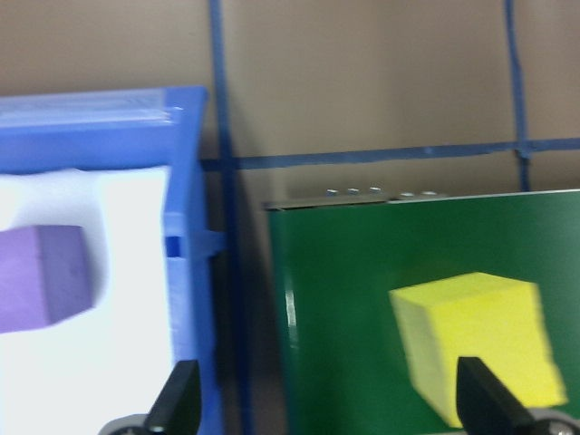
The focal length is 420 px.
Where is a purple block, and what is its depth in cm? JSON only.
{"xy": [45, 280], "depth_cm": 24.6}
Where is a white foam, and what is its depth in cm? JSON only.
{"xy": [83, 372], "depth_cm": 30.0}
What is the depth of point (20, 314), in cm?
24.3
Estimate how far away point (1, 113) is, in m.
0.272
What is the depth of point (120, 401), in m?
0.300
